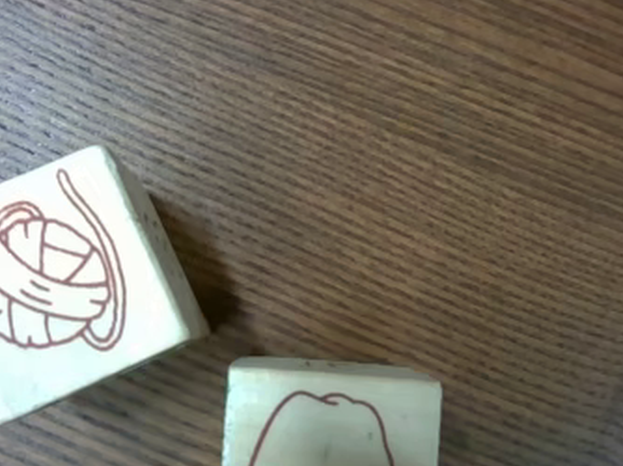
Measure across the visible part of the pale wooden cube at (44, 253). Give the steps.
Actual span ≈ 3.0 cm
Endpoints: (12, 180), (101, 379)
Span in pixels = √((101 − 12)² + (379 − 180)²) = 218 px
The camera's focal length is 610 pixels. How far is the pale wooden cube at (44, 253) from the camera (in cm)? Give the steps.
Depth = focal length × actual span ÷ span in pixels = 610 × 3.0 ÷ 218 = 8.4 cm
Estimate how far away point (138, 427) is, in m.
0.112
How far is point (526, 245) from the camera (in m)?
0.120
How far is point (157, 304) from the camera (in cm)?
8.4
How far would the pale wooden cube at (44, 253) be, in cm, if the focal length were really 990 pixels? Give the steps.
Depth = focal length × actual span ÷ span in pixels = 990 × 3.0 ÷ 218 = 13.6 cm
